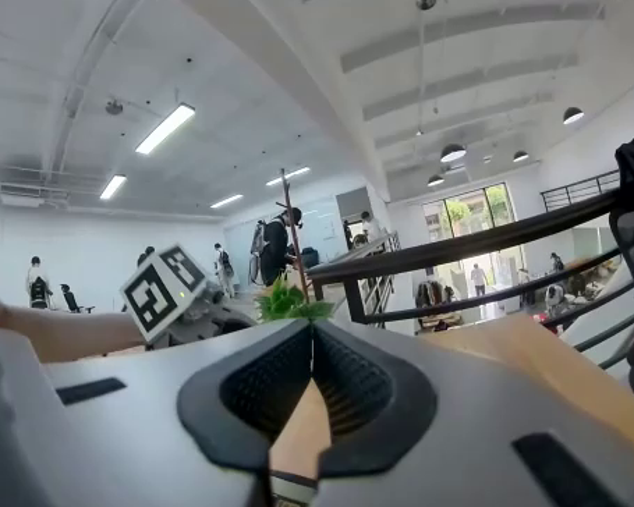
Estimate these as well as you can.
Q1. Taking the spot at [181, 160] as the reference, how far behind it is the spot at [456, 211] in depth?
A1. 2.05m.

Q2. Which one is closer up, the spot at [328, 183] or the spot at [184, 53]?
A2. The spot at [184, 53].

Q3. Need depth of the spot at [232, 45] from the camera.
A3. 1.77m.

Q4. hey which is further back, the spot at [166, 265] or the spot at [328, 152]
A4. The spot at [328, 152].

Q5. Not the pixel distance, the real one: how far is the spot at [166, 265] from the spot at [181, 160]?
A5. 5.68m.

